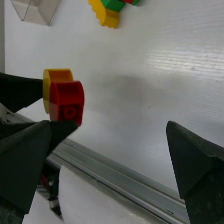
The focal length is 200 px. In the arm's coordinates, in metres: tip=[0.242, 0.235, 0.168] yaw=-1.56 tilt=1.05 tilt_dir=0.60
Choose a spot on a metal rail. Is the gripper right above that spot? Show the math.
Metal rail: pixel (142, 184)
Going straight down, the gripper lands at: (194, 109)
Gap right in the picture ≈ -0.085 m
Gap up in the picture ≈ -0.130 m
Picture right, in the arm's axes = (cos(yaw), sin(yaw)) = (cos(-1.56), sin(-1.56)) = (0.011, -1.000)
Picture up, in the arm's axes = (-sin(yaw), cos(yaw)) = (1.000, 0.011)
Move = gap right × picture right + gap up × picture up = -0.085 × (0.011, -1.000) + (-0.130) × (1.000, 0.011) = (-0.131, 0.084) m
Goal = tip + move = (0.242, 0.235) + (-0.131, 0.084) = (0.111, 0.319) m
Distance to move = √((-0.131)² + 0.084²) = 0.156 m
Lined up (within 0.02 m)? 0.156 ≥ 0.02, so no
